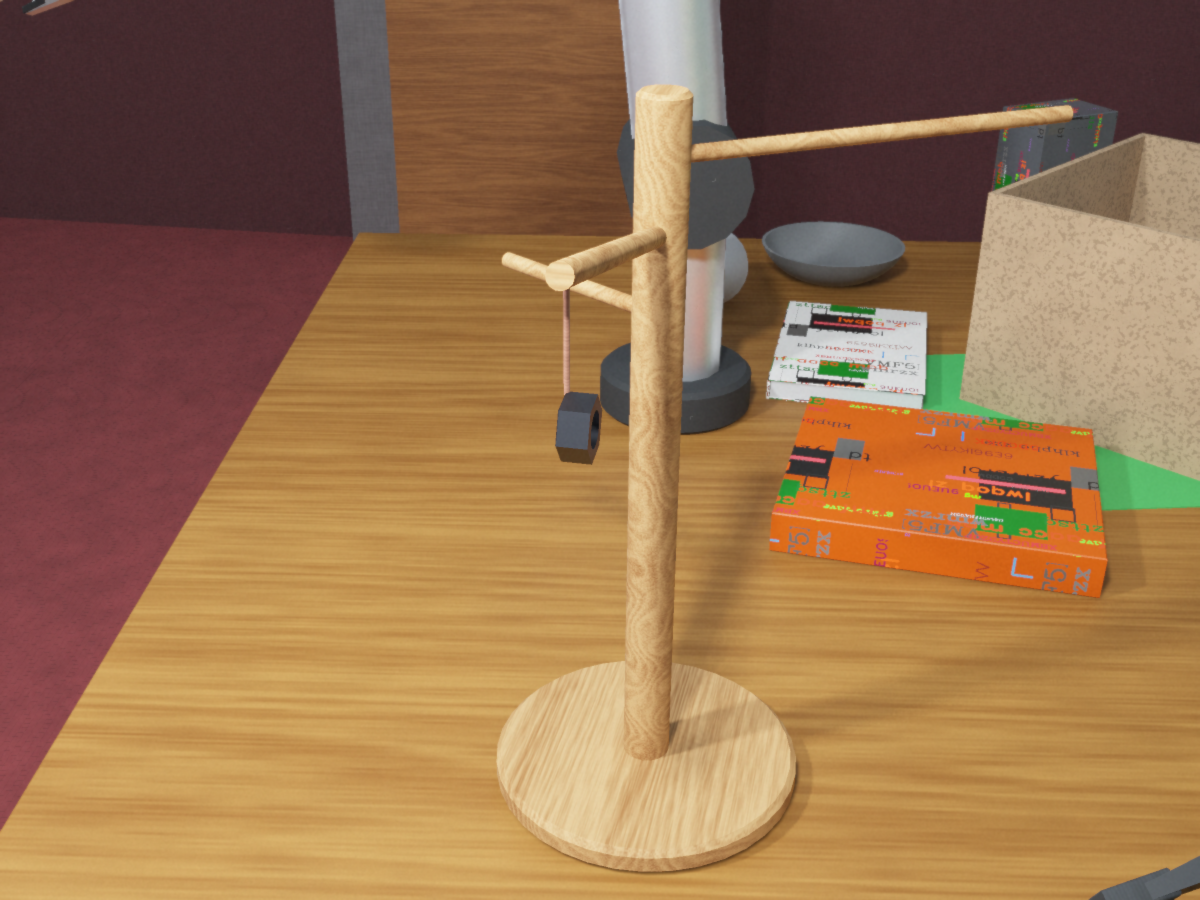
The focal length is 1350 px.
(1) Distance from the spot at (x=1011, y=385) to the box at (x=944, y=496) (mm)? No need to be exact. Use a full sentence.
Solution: The box at (x=944, y=496) and the spot at (x=1011, y=385) are 207 mm apart.
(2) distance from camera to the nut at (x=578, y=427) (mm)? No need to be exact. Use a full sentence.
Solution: Relative to the camera, the nut at (x=578, y=427) sits at a depth of 411 mm.
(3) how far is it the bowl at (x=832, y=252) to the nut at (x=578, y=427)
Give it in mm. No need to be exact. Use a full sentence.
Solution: In the real scene, the bowl at (x=832, y=252) and the nut at (x=578, y=427) are separated by 1021 mm, point to point.
